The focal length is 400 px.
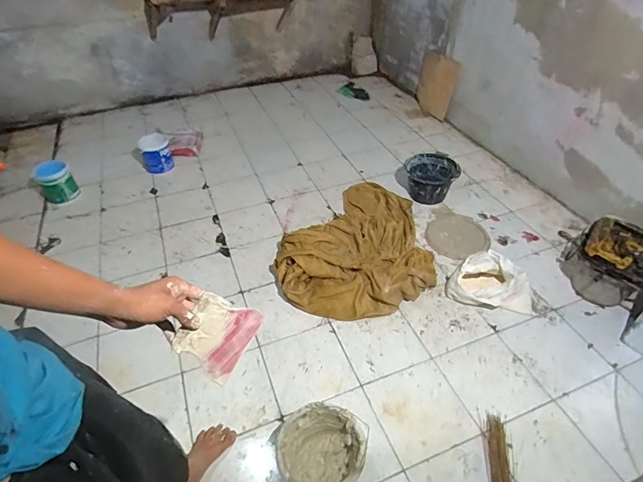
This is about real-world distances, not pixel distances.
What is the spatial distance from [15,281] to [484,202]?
2223 millimetres

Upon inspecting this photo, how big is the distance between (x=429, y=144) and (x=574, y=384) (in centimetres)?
173.1

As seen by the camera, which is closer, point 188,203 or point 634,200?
point 634,200

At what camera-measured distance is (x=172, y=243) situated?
6.619ft

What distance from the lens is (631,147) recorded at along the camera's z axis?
1.803 meters

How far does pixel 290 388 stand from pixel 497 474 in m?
0.709

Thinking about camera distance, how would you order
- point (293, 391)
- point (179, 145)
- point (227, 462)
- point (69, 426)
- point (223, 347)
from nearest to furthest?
point (69, 426) < point (223, 347) < point (227, 462) < point (293, 391) < point (179, 145)

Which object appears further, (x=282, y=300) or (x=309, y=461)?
(x=282, y=300)

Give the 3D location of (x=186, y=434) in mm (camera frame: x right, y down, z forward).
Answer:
(-439, 630, 1292)

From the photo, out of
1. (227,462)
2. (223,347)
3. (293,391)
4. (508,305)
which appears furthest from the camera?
(508,305)

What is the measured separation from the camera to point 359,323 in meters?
1.622

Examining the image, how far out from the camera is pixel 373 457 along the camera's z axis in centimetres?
126.9

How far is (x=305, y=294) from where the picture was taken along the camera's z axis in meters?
1.689

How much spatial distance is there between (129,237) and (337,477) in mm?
1511

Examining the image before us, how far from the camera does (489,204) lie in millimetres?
2251

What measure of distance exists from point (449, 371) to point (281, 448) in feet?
2.247

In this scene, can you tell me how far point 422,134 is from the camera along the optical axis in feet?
9.197

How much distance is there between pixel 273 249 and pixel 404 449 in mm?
1047

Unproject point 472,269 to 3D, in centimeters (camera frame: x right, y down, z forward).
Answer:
(65.6, 12.4, 172.9)

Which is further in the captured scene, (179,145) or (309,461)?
(179,145)

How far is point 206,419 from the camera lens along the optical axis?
134.9cm

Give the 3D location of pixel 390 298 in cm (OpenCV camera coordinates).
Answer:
(29.0, 24.3, 167.1)

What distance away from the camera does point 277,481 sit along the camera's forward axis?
121.7 cm
